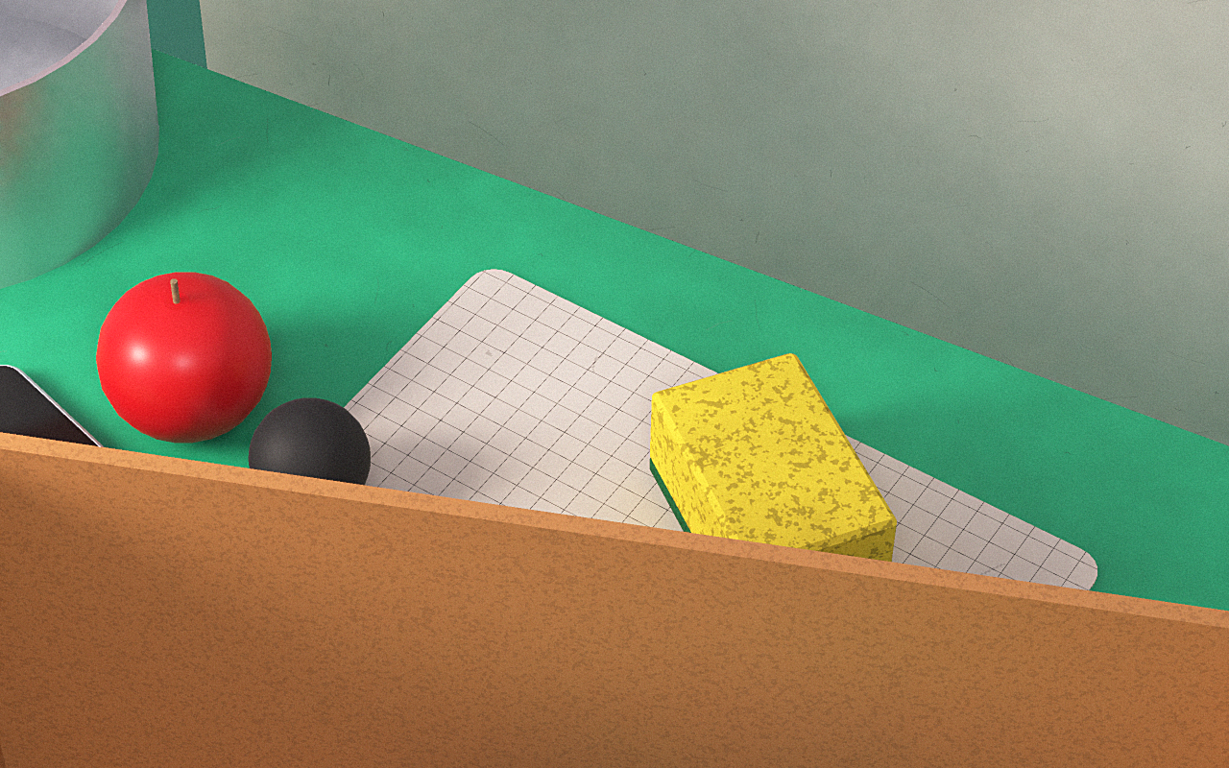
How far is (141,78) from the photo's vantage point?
1115 mm

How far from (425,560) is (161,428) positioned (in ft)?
0.747

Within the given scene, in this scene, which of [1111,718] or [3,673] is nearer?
[1111,718]

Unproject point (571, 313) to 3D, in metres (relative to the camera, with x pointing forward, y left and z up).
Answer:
(1.103, 0.016, 0.027)

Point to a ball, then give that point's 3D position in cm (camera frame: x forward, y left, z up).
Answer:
[311,442], at (100.3, 10.4, -2.0)

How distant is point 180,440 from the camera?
1.039m

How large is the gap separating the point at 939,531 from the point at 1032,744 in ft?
0.640

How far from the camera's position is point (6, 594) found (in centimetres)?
88.1

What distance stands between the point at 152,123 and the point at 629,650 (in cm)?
39.4

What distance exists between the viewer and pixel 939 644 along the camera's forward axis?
819 millimetres

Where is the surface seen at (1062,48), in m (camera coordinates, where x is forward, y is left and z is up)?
(1.354, -0.208, 0.156)

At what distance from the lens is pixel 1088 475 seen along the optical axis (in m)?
1.053

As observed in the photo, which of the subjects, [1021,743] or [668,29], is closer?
[1021,743]

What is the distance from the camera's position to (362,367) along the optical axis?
3.558 ft

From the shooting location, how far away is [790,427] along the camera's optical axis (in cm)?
101.1

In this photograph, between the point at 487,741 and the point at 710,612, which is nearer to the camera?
the point at 710,612

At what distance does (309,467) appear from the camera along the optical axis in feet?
3.289

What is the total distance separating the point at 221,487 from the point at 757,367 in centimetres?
26.4
